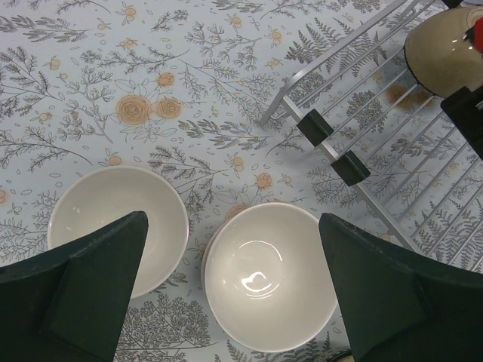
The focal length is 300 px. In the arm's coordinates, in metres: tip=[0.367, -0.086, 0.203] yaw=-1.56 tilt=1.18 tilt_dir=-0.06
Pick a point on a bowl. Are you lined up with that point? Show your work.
Bowl: pixel (115, 191)
Where the gripper would land if lowered vertically: (212, 238)
Error right in the picture: about -0.091 m
Error up in the picture: about 0.049 m
Picture right, in the arm's axes = (cos(yaw), sin(yaw)) = (cos(-1.56), sin(-1.56)) = (0.011, -1.000)
Picture up, in the arm's axes = (-sin(yaw), cos(yaw)) = (1.000, 0.011)
Move = error right * picture right + error up * picture up = -0.091 * (0.011, -1.000) + 0.049 * (1.000, 0.011) = (0.048, 0.092) m
Goal = tip + move = (0.367, -0.086) + (0.048, 0.092) = (0.415, 0.006) m
Length of the move = sqrt(0.048^2 + 0.092^2) = 0.104 m
Lined up (within 0.02 m)? 0.104 >= 0.02, so no
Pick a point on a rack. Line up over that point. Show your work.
Rack: pixel (423, 188)
Where the gripper would land if lowered vertically: (212, 238)
Error right in the picture: about 0.284 m
Error up in the picture: about 0.082 m
Picture right, in the arm's axes = (cos(yaw), sin(yaw)) = (cos(-1.56), sin(-1.56)) = (0.011, -1.000)
Picture up, in the arm's axes = (-sin(yaw), cos(yaw)) = (1.000, 0.011)
Move = error right * picture right + error up * picture up = 0.284 * (0.011, -1.000) + 0.082 * (1.000, 0.011) = (0.085, -0.283) m
Goal = tip + move = (0.367, -0.086) + (0.085, -0.283) = (0.452, -0.369) m
Length of the move = sqrt(0.085^2 + (-0.283)^2) = 0.295 m
Already lined up (within 0.02 m)? 0.295 >= 0.02, so no
